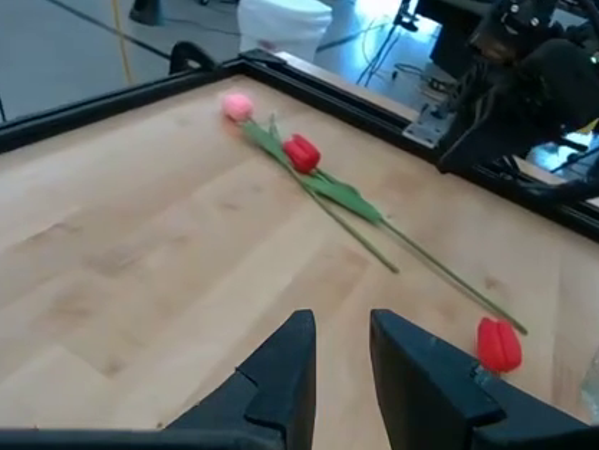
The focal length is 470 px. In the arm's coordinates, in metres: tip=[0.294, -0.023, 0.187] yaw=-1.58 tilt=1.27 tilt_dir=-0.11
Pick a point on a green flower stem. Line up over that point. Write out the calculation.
Green flower stem: pixel (479, 295)
Spot straight below the gripper: below the image
Gap right in the image ≈ 0.237 m
Gap up in the image ≈ 0.269 m
Image right, in the arm's axes = (cos(yaw), sin(yaw)) = (cos(-1.58), sin(-1.58)) = (-0.009, -1.000)
Image up, in the arm's axes = (-sin(yaw), cos(yaw)) = (1.000, -0.009)
Move = gap right × image right + gap up × image up = 0.237 × (-0.009, -1.000) + 0.269 × (1.000, -0.009) = (0.267, -0.239) m
Goal = tip + move = (0.294, -0.023) + (0.267, -0.239) = (0.561, -0.262) m
Length of the move = √(0.267² + (-0.239)²) = 0.358 m
Lined up already (within 0.02 m)? 0.358 ≥ 0.02, so no
